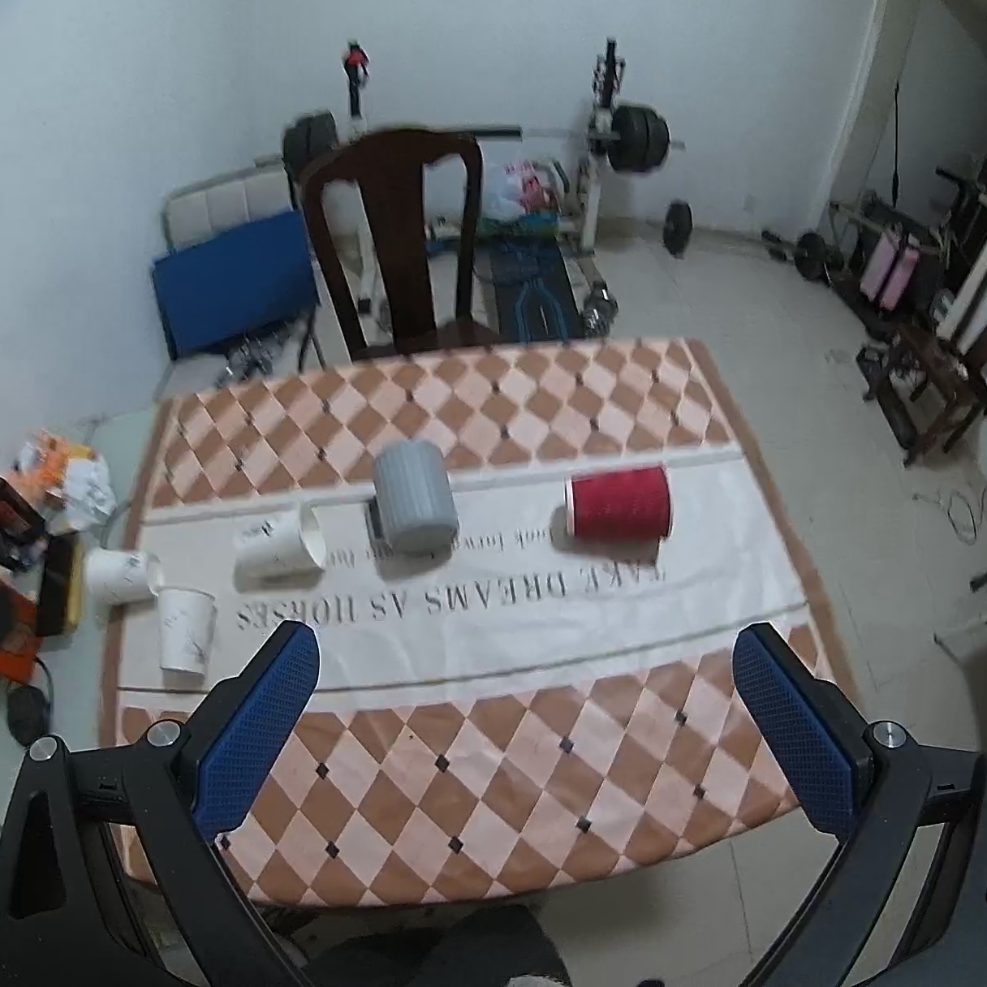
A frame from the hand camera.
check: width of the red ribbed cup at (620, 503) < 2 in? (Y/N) N
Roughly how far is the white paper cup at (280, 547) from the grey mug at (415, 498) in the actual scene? 6.0 in
